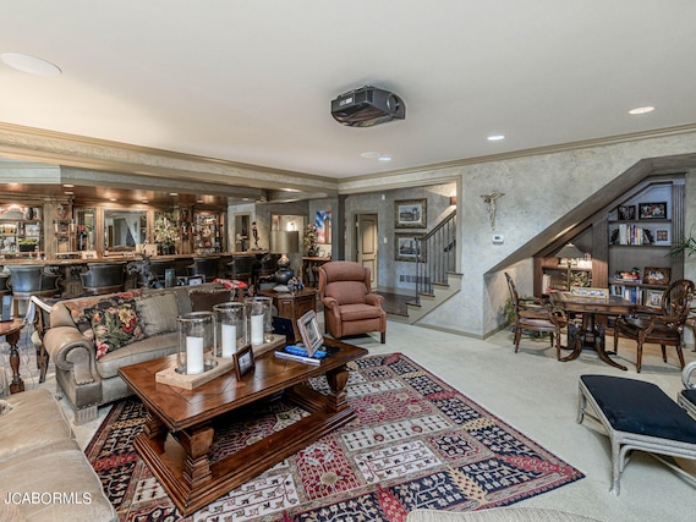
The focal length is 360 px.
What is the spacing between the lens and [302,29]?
71.1 inches

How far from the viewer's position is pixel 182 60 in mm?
2114

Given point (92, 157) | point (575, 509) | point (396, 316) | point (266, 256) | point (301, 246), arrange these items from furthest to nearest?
point (301, 246)
point (266, 256)
point (396, 316)
point (92, 157)
point (575, 509)

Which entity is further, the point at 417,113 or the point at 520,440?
the point at 417,113

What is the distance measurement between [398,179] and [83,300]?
437 centimetres

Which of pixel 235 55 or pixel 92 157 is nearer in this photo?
pixel 235 55

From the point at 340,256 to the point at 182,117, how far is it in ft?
13.4

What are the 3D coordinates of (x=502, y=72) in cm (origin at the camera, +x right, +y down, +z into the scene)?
(98, -120, 230)

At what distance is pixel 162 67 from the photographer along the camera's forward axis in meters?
2.21

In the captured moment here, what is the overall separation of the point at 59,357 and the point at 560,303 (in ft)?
15.6

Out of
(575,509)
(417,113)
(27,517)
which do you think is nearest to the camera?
(27,517)

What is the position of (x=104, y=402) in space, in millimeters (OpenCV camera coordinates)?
(-1910, 1114, 2815)

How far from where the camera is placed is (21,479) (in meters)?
1.38

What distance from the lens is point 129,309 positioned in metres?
3.30

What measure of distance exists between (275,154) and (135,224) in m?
6.30

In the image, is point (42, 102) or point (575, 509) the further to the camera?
point (42, 102)

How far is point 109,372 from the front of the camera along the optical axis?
283 cm

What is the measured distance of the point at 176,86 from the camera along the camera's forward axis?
2481 millimetres

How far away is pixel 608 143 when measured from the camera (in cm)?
384

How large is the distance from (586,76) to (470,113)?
2.83ft

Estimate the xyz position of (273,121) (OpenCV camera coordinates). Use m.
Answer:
(-0.68, -1.26, 3.25)

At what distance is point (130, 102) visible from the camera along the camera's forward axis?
2.77 m

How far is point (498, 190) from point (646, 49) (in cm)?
271
